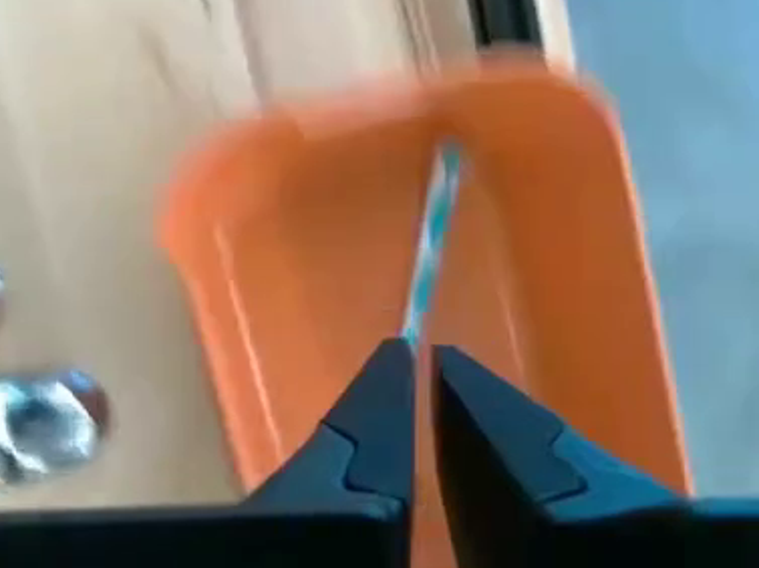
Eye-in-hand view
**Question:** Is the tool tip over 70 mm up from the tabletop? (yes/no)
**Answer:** yes

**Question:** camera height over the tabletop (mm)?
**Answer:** about 263 mm

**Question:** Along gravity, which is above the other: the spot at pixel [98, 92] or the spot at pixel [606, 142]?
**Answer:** the spot at pixel [606, 142]

